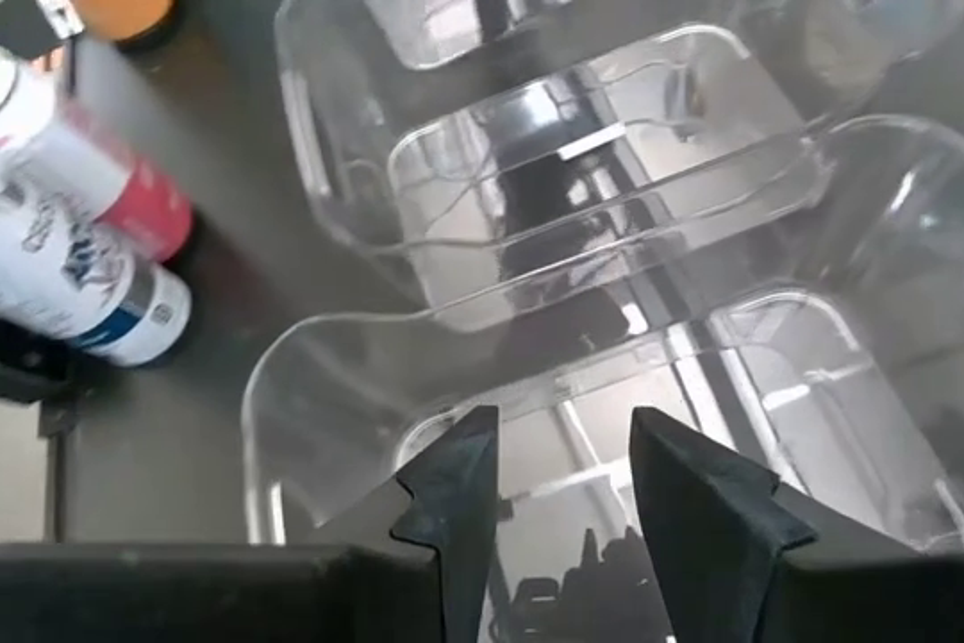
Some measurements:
Operator: How far does the arm still need to advance before the fingertips are even with the pink can at pixel [24, 131] in cm?
Robot: 18
Operator: The pink can at pixel [24, 131] is on the left or the right of the end effector?
Robot: left
Operator: The pink can at pixel [24, 131] - up or down from the gripper axis in the wrist image?
Robot: up
